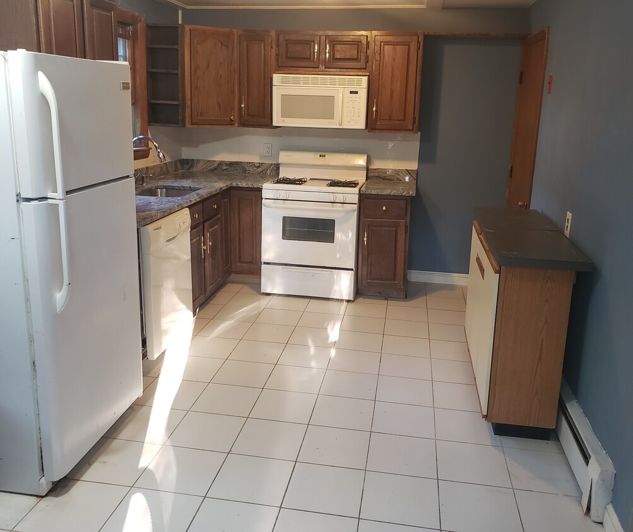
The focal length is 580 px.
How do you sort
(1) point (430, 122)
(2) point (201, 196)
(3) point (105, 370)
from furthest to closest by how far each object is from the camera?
(1) point (430, 122) > (2) point (201, 196) > (3) point (105, 370)

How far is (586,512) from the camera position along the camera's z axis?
2.17 metres

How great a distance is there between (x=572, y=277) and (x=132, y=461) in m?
1.98

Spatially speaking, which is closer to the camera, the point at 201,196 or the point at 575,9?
the point at 575,9

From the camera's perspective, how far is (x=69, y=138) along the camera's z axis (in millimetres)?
2068

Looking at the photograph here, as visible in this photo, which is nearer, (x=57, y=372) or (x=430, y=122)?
(x=57, y=372)

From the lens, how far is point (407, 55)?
4.31m

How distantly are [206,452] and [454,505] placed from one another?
1.05 metres

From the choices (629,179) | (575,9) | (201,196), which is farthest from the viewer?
(201,196)

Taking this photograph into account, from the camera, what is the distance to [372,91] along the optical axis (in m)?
4.41

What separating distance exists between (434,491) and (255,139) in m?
3.54

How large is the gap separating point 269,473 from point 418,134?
3213mm

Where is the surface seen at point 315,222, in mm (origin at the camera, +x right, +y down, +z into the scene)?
(-10, -332, 4398)

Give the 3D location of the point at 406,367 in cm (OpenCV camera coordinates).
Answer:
(52, 60, 340)

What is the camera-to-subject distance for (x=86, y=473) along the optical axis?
235 cm

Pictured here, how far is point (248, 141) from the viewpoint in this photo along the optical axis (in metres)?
5.05

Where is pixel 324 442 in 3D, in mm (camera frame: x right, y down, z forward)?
(34, 794, 2607)

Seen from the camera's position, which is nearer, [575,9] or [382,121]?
[575,9]

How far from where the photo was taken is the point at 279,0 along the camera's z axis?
4.45 metres

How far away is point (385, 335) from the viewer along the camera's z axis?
3.88m

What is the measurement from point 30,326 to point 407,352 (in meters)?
2.24

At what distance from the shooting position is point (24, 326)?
2.07m

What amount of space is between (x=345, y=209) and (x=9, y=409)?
2.71 meters
